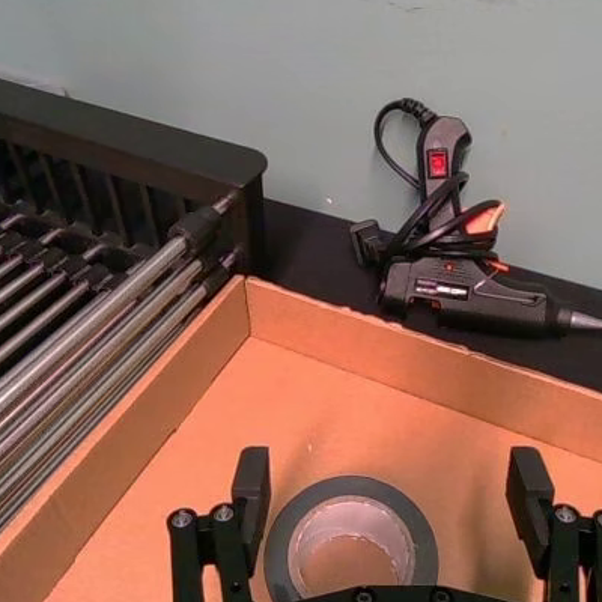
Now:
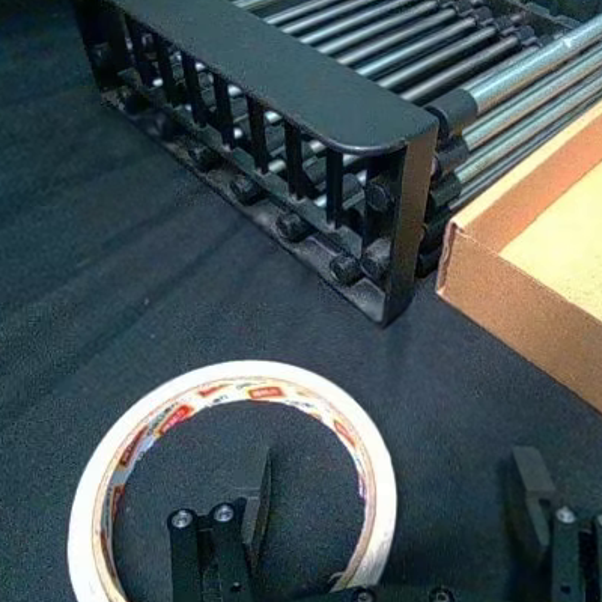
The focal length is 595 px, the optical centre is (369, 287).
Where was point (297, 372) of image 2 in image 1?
out of view
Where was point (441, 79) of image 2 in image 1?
out of view
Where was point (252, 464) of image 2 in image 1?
out of view
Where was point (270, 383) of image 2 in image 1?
out of view
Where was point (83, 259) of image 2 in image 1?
out of view
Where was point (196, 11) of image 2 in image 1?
out of view
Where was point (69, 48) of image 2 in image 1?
out of view
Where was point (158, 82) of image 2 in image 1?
out of view
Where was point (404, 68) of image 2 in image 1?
out of view
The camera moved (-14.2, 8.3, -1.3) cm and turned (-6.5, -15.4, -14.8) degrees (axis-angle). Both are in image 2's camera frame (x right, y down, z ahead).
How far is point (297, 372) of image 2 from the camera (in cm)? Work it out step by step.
In image 1: out of view, so can't triangulate
Depth by eye ≈ 19.9 cm
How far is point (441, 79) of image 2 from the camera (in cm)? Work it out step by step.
In image 1: out of view, so can't triangulate
Depth by eye ≈ 32.3 cm
